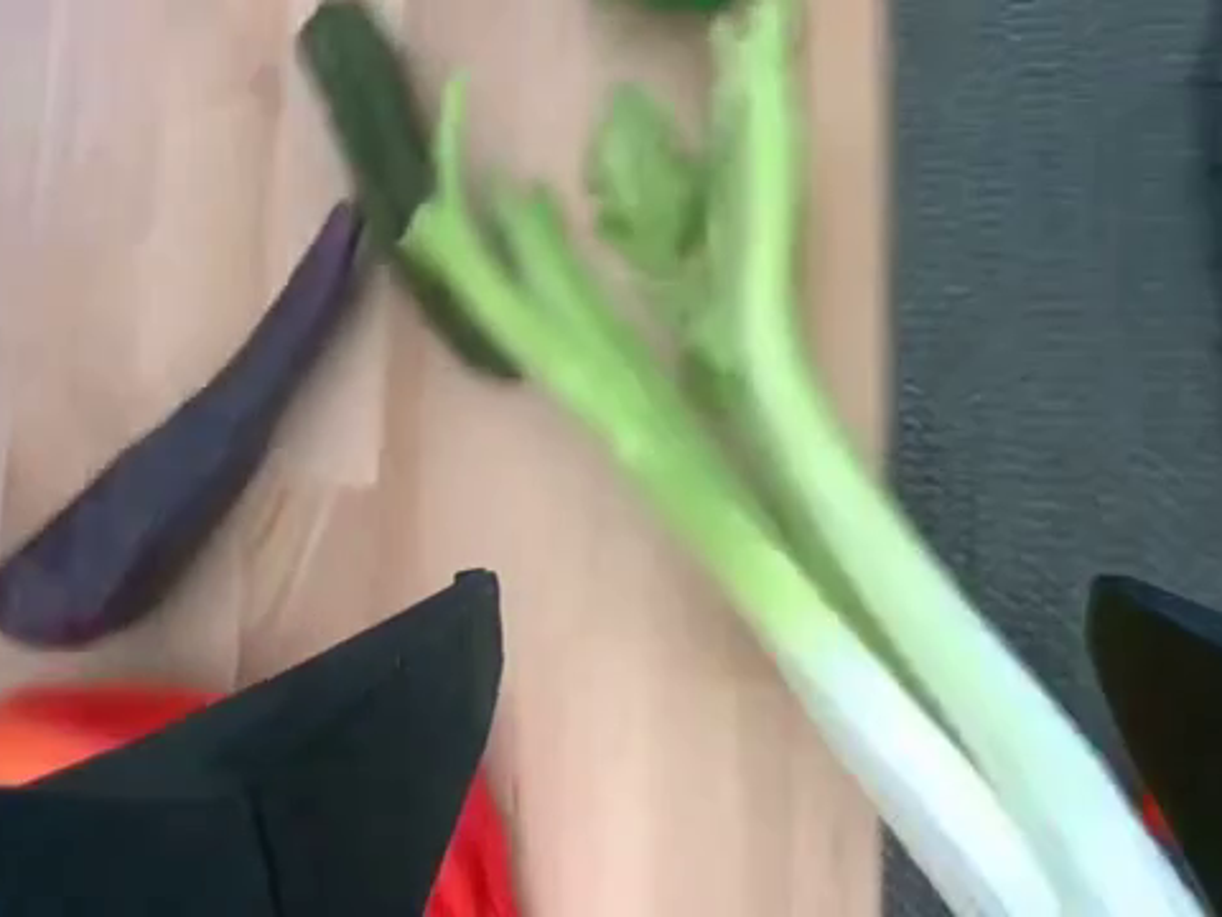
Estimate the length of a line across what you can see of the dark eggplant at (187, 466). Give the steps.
Actual size ≈ 14.2 cm
Edges: (24, 640), (352, 292)
Size in the image = sqrt((352 - 24)^2 + (640 - 292)^2) = 478 px
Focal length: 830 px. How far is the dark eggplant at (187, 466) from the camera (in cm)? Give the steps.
Depth = focal length * actual size / size in the image = 830 * 14.2 / 478 = 24.7 cm
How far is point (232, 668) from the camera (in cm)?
27.3
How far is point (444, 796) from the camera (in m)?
0.088
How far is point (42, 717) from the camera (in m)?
0.227
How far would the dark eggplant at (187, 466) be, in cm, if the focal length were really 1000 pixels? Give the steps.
Depth = focal length * actual size / size in the image = 1000 * 14.2 / 478 = 29.7 cm
